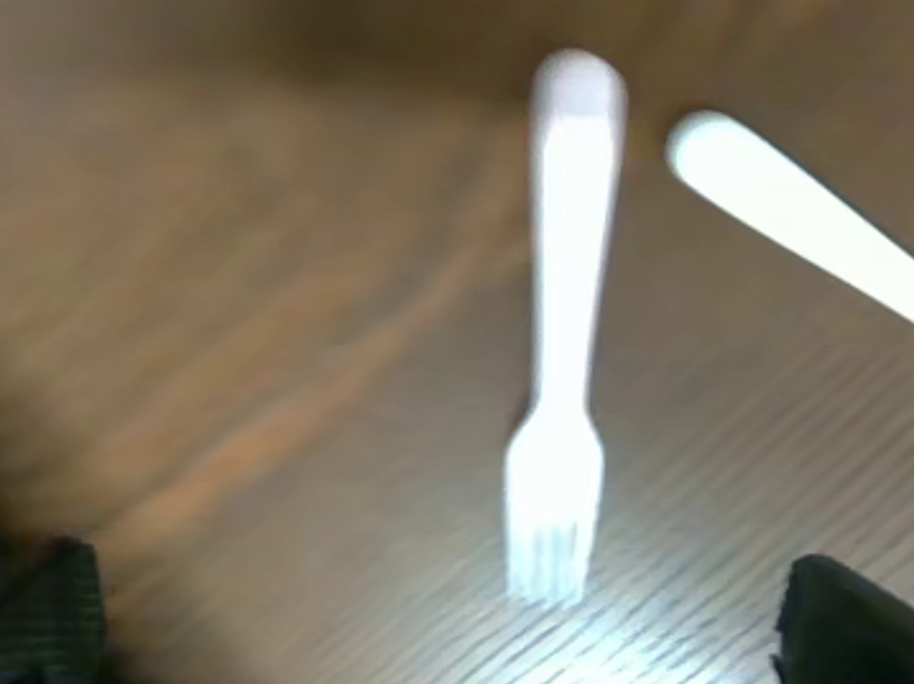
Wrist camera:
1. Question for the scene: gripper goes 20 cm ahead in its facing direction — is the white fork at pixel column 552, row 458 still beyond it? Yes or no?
No
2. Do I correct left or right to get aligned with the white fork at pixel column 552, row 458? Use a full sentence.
Compared with the jaws, the white fork at pixel column 552, row 458 is off to the right.
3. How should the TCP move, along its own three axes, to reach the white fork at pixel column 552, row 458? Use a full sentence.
In the gripper's own frame, the offset from the fingertips to the white fork at pixel column 552, row 458 is 3.5 cm right, 7.5 cm down and 14.0 cm forward.
